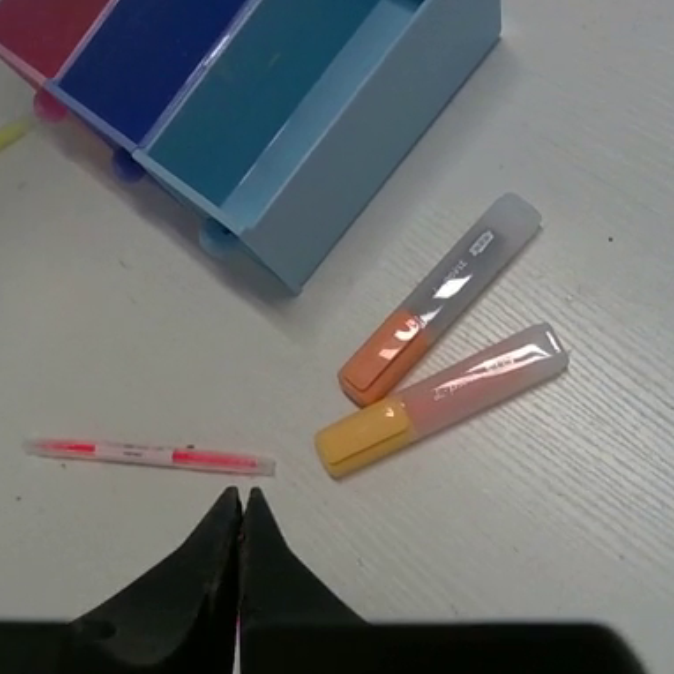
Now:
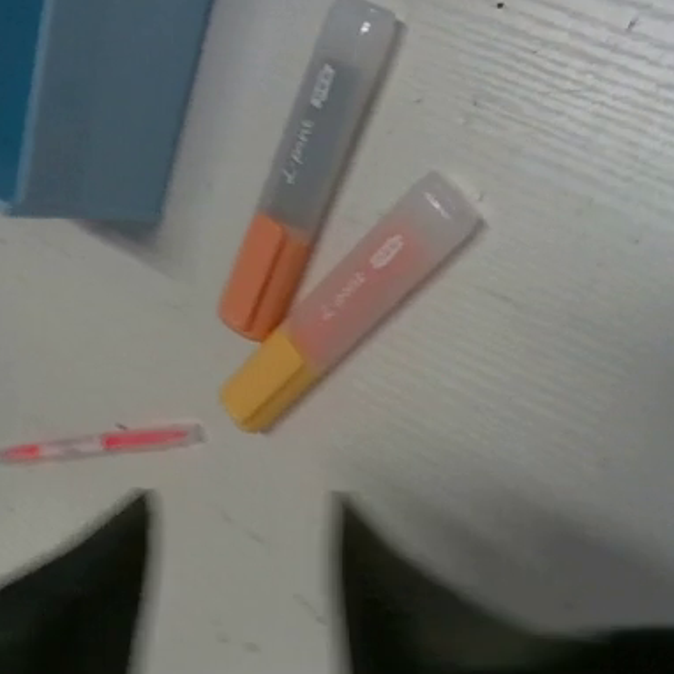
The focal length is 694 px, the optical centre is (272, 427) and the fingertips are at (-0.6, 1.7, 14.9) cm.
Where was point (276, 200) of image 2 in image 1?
[418, 305]
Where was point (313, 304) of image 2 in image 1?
[425, 387]
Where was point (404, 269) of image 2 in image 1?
[509, 380]
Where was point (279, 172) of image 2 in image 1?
[428, 287]
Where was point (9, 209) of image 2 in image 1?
[241, 230]
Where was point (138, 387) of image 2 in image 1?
[225, 417]
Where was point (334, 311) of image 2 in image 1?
[444, 395]
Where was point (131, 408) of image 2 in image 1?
[210, 433]
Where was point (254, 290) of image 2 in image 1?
[383, 363]
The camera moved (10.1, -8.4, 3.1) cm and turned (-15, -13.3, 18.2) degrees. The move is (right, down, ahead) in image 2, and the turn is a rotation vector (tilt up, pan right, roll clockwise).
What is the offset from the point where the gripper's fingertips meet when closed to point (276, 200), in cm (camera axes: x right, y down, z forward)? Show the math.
In image 1: (418, 305)
Lens distortion: small
Without the rotation = (418, 305) rotated by (15, 13.3, -18.2) degrees = (533, 11)
Disparity in x = 533 - 276 = 257 px
Pixels from centre = 533 - 272 = 261 px
Depth = (focal length * move right - pixels from centre * move ahead) / disparity = (694 * 10.1 - 261 * 3.1) / 257 = (7009.4 - 809.1) / 257 = 6200.3 / 257 = 24.1 cm
Right of the camera = (x - centre x) * depth / focal length = (276 - 272) * 24.1 / 694 = 0.1 cm
Down from the camera = (y - centre y) * depth / focal length = (200 - 427) * 24.1 / 694 = -7.9 cm
From the fingertips = (right, down, depth) - fingertips = (0.1, -7.9, 24.1) - (-0.6, 1.7, 14.9) = (0.7, -9.6, 9.2) cm
Between the fingers? no
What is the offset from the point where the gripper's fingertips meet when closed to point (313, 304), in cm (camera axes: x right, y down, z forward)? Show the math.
In image 1: (425, 387)
Lens distortion: small
Without the rotation = (425, 387) rotated by (15, 13.3, -18.2) degrees = (565, 106)
Disparity in x = 565 - 313 = 252 px
Pixels from centre = 565 - 272 = 293 px
Depth = (focal length * move right - pixels from centre * move ahead) / disparity = (694 * 10.1 - 293 * 3.1) / 252 = (7009.4 - 908.3) / 252 = 6101.1 / 252 = 24.2 cm
Right of the camera = (x - centre x) * depth / focal length = (313 - 272) * 24.2 / 694 = 1.4 cm
Down from the camera = (y - centre y) * depth / focal length = (304 - 427) * 24.2 / 694 = -4.3 cm
From the fingertips = (right, down, depth) - fingertips = (1.4, -4.3, 24.2) - (-0.6, 1.7, 14.9) = (2.0, -6.0, 9.3) cm
Between the fingers? no
